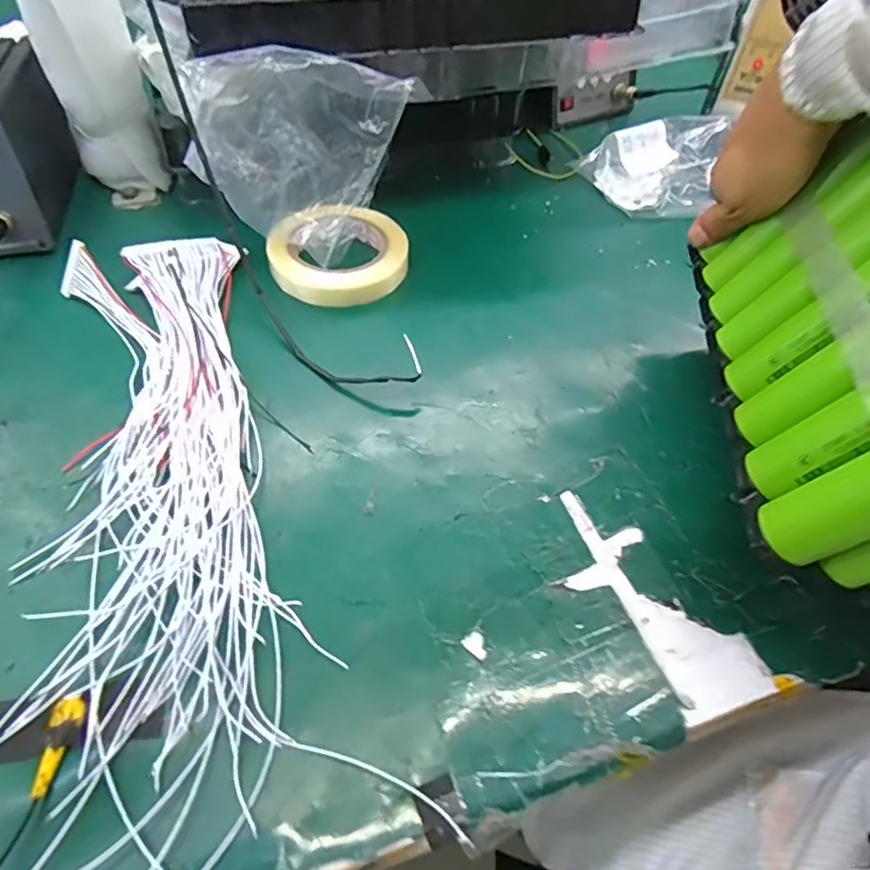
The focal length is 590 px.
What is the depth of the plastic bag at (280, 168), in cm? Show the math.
Edge pixels: (179, 77), (388, 152)
True size ~ 17.7 cm
Size in the image = sqrt((388 - 179)**2 + (152 - 77)**2) = 222 px
Distance from the camera = focal length * true size / size in the image = 590 * 17.7 / 222 = 47.0 cm
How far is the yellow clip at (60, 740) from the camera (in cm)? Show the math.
Edge pixels: (82, 696), (30, 797)
True size ~ 5.3 cm
Size in the image = sqrt((82 - 30)**2 + (797 - 696)**2) = 114 px
Distance from the camera = focal length * true size / size in the image = 590 * 5.3 / 114 = 27.4 cm
